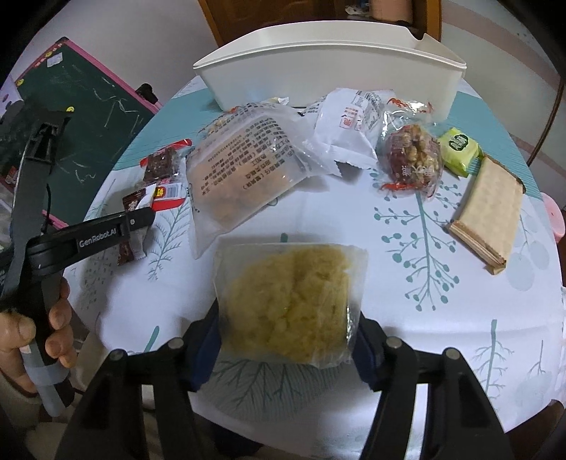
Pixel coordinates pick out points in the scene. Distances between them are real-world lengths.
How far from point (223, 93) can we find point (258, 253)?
0.759ft

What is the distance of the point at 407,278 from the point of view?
119mm

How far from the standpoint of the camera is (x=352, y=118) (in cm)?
13.0

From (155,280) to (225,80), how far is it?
23.2 cm

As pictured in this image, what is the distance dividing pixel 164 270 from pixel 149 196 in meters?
0.082

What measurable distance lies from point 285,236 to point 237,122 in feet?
0.306

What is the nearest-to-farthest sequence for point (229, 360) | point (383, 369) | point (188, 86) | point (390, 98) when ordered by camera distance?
point (383, 369) → point (229, 360) → point (390, 98) → point (188, 86)

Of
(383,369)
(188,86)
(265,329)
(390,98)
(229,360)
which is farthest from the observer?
(188,86)

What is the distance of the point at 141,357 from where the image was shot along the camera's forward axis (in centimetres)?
6.6

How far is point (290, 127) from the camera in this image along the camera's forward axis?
0.128 metres

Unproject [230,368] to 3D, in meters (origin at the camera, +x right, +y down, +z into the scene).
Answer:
(-0.034, 0.080, 0.118)

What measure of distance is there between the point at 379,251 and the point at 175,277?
153 mm

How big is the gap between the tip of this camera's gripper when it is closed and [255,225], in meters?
0.063

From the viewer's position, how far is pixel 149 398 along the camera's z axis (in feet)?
0.382

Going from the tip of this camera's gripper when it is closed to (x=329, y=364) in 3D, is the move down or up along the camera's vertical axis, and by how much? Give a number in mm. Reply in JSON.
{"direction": "down", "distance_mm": 21}

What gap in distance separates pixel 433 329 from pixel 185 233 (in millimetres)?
200

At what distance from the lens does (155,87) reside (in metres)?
0.752

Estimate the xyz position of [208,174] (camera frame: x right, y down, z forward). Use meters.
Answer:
(-0.051, -0.047, 0.136)

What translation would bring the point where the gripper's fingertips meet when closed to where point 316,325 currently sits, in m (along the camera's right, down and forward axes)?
(0.013, 0.000, -0.039)

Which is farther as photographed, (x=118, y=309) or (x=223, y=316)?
(x=118, y=309)

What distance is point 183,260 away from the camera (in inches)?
6.37

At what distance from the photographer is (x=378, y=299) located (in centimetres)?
11.9

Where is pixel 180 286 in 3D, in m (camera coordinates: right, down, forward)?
(-0.080, 0.033, 0.152)

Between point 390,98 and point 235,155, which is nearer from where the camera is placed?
point 235,155

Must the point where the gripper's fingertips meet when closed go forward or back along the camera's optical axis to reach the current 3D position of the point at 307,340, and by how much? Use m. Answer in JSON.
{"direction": "back", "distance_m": 0.039}

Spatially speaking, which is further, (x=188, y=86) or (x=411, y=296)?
(x=188, y=86)

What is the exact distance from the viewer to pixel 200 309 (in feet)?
0.461
